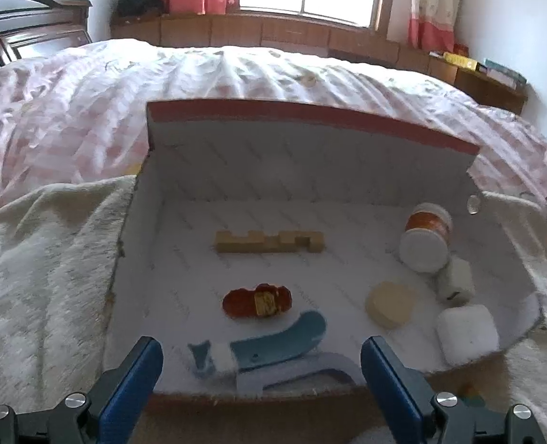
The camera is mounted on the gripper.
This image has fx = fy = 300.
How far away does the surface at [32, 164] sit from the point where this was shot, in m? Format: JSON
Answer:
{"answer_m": 0.27}
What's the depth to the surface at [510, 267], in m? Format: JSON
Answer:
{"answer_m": 0.18}
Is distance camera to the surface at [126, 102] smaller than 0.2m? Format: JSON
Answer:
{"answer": false}
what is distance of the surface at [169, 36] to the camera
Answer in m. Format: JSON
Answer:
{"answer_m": 1.80}
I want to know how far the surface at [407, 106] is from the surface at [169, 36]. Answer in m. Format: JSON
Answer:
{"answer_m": 2.07}
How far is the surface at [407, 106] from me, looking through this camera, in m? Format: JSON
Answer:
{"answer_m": 0.44}
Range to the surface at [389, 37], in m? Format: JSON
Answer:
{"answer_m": 2.25}
